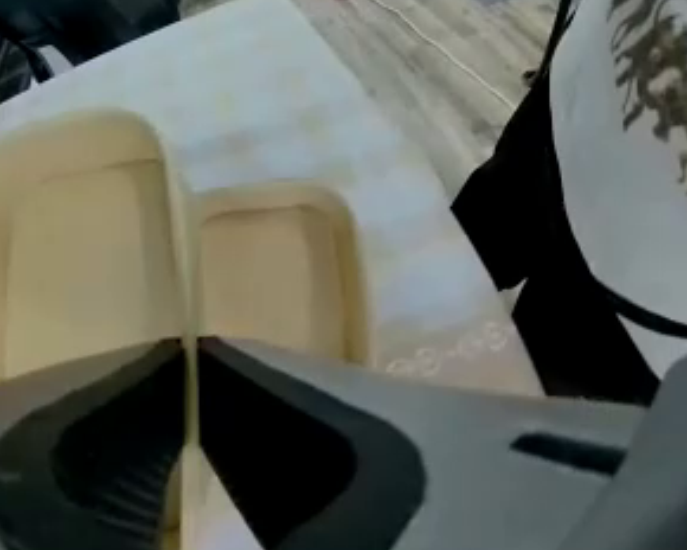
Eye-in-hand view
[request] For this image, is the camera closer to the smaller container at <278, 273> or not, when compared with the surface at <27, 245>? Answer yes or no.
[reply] No.
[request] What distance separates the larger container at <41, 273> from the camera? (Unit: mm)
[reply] 116 mm.
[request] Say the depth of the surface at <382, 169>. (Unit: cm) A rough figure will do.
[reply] 32 cm.
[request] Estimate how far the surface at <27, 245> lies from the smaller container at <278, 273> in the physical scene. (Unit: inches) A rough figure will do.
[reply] 6 in.
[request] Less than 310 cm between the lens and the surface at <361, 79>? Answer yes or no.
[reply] Yes.
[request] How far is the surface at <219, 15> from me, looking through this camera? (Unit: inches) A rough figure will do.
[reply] 16 in.
